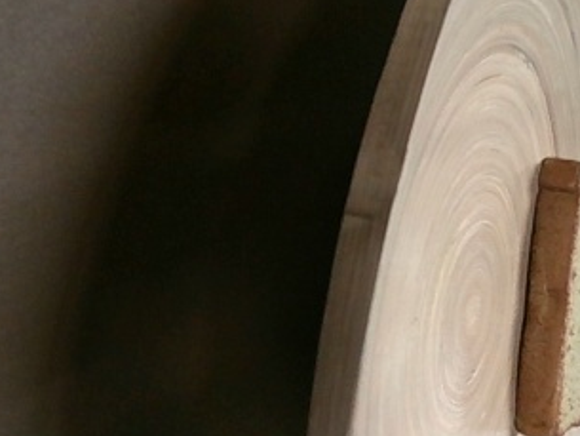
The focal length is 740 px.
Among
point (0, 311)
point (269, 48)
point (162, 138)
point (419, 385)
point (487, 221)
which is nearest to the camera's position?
point (0, 311)

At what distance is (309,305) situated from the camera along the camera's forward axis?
204 millimetres

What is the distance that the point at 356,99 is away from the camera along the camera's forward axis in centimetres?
20.5

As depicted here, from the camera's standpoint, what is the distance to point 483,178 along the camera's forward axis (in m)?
0.226

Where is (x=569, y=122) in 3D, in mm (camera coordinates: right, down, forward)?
(106, -36, 272)

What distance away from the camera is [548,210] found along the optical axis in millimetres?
263

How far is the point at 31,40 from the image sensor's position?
123 millimetres

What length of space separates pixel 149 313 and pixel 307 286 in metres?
0.058

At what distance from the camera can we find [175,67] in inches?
5.82

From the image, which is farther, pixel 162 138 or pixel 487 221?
pixel 487 221

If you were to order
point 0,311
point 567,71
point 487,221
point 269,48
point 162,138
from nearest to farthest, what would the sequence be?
point 0,311
point 162,138
point 269,48
point 487,221
point 567,71

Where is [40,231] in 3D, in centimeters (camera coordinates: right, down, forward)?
(-4.1, 0.3, 13.0)

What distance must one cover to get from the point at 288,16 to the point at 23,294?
0.283 ft

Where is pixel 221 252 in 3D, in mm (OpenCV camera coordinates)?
(-15, 8, 170)

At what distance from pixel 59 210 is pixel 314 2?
0.274 ft

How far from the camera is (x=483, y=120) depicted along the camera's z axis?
0.219 meters

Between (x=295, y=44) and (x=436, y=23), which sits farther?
(x=295, y=44)

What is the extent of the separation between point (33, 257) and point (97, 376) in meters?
0.029

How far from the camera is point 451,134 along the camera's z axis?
203mm

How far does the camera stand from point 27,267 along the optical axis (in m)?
0.129
